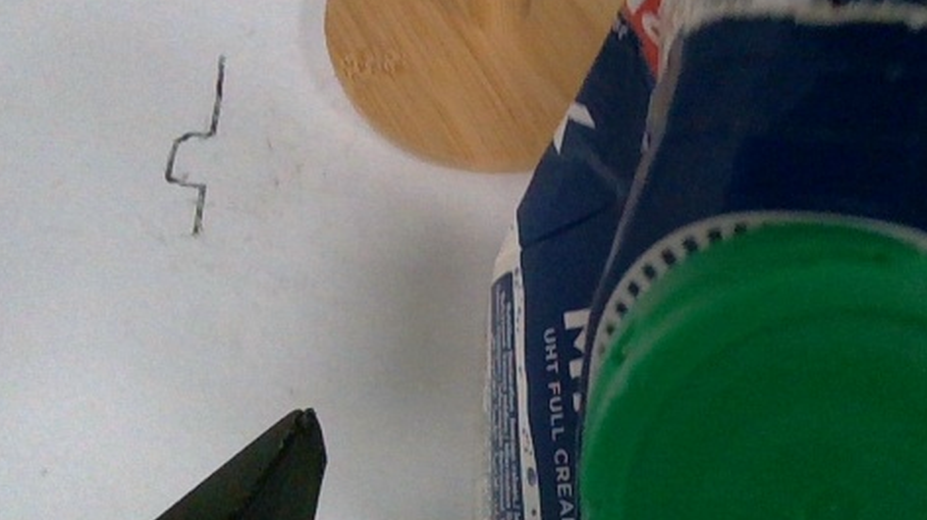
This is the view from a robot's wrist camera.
Question: What's the fingertip-to-target distance if the target is the round green cap? No need to be exact. Reply in plain English.
Answer: Distance from the claw tips to the round green cap is estimated at 5 centimeters.

